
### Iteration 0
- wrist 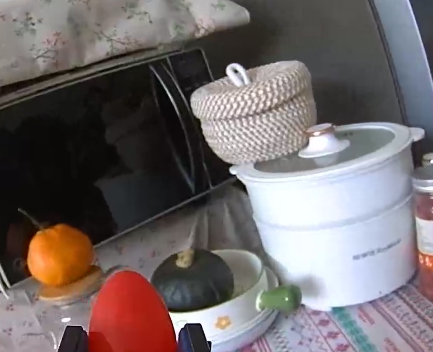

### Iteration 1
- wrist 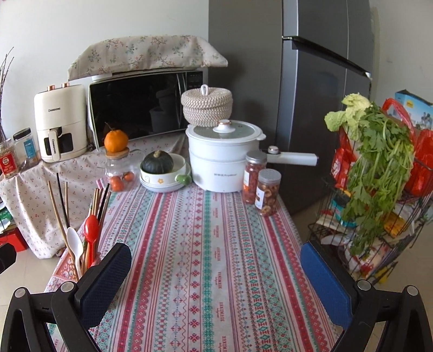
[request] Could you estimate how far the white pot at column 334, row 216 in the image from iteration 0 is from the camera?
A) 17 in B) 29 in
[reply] A) 17 in
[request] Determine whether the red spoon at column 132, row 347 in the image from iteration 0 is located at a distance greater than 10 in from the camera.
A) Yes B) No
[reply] B) No
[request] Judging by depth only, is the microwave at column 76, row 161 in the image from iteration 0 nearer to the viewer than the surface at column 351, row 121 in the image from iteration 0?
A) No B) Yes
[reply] B) Yes
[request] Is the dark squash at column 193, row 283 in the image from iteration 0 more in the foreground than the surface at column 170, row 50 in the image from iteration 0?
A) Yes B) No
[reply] A) Yes
